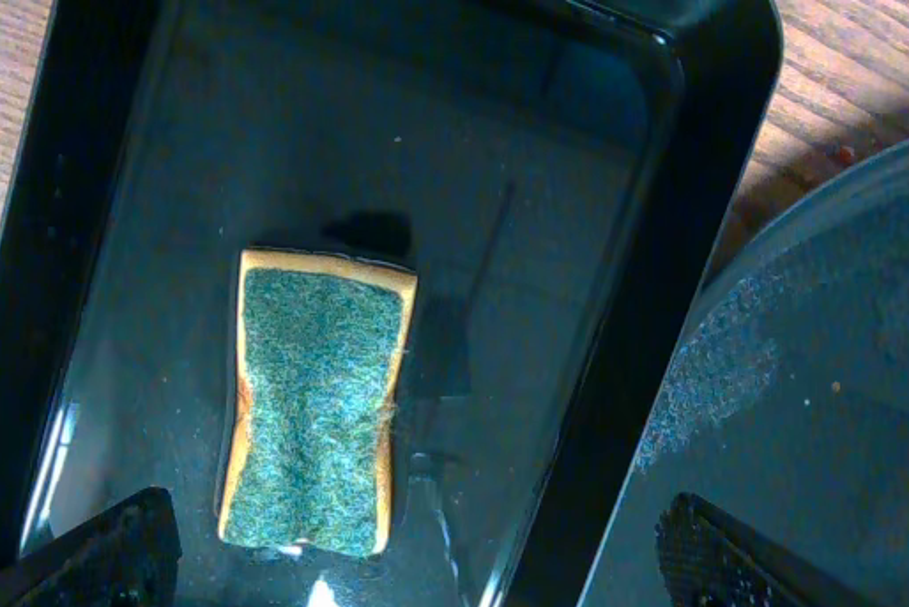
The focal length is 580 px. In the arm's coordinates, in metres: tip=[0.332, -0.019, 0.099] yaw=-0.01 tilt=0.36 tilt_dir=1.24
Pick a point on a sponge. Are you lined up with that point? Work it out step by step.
Sponge: at (319, 399)
Spot straight below the gripper: (386, 398)
Error right in the image ≈ -0.020 m
Error up in the image ≈ 0.001 m
Image right, in the arm's axes = (cos(yaw), sin(yaw)) = (cos(-0.01), sin(-0.01)) = (1.000, -0.010)
Image up, in the arm's axes = (-sin(yaw), cos(yaw)) = (0.010, 1.000)
Move = error right × image right + error up × image up = -0.020 × (1.000, -0.010) + 0.001 × (0.010, 1.000) = (-0.020, 0.001) m
New position = tip + move = (0.332, -0.019) + (-0.020, 0.001) = (0.312, -0.018) m
Length of the move = √((-0.020)² + 0.001²) = 0.02002 m
Lined up (within 0.02 m)? 0.02002 ≥ 0.02, so no
